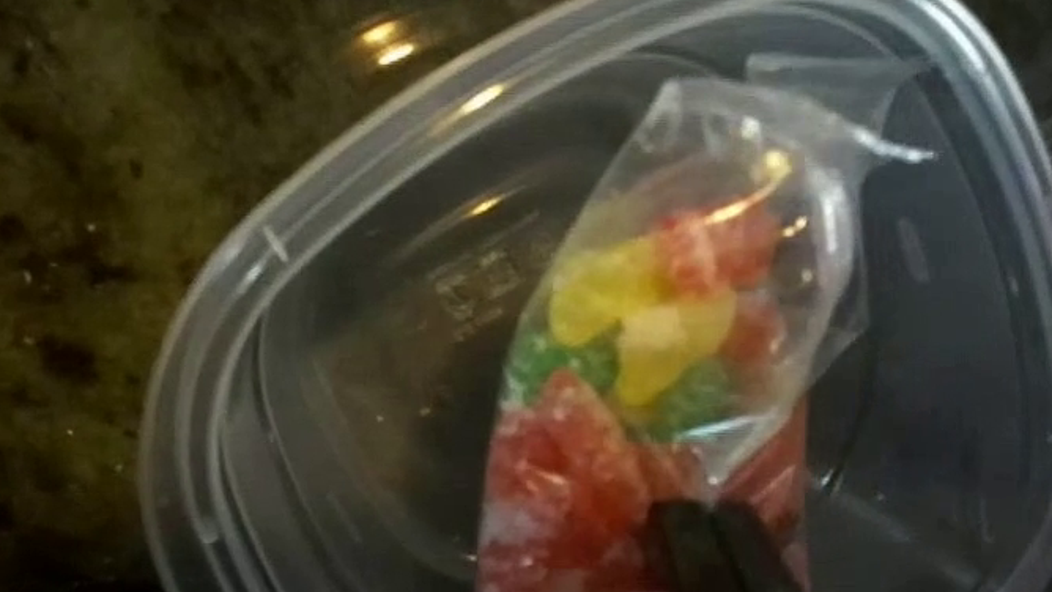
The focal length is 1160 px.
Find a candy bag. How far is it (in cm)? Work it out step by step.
Pixel: (670, 355)
Opposite edges: (521, 320), (804, 417)
Size in the image = √((804 - 521)² + (417 - 320)²) = 299 px
Actual size ≈ 4.3 cm
Distance from the camera = focal length · actual size / size in the image = 1160 · 4.3 / 299 = 16.7 cm
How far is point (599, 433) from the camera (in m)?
0.165
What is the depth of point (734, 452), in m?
0.166
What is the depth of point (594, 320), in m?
0.166
